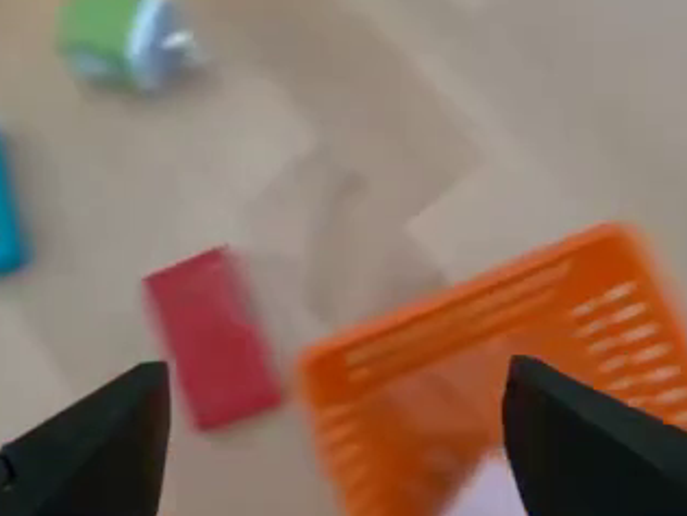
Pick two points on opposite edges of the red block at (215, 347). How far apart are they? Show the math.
Real size ~ 6.3 cm
Edge pixels: (182, 259), (242, 418)
Size in pixels = sqrt((242 - 182)**2 + (418 - 259)**2) = 170 px
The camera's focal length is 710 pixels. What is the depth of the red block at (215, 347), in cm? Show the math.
Depth = focal length * real size / size in pixels = 710 * 6.3 / 170 = 26.3 cm
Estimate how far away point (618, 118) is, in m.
0.275
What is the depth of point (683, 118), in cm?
27.3
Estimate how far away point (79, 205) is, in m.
0.291
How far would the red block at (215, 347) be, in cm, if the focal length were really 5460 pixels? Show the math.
Depth = focal length * real size / size in pixels = 5460 * 6.3 / 170 = 202.3 cm
